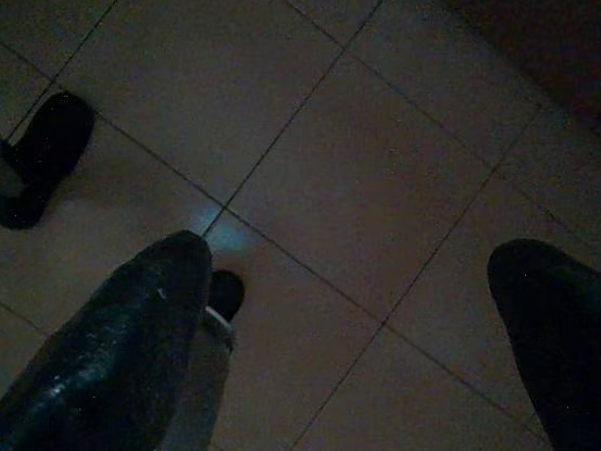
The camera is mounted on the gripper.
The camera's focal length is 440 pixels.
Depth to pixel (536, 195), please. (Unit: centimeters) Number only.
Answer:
69.6
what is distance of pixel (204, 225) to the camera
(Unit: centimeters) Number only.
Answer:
65.7
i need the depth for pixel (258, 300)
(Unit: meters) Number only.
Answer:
0.656
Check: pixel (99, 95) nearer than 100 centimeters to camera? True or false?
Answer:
True.
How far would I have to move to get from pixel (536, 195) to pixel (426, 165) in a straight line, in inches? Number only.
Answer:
7.5
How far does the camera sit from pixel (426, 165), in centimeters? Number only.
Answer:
67.6
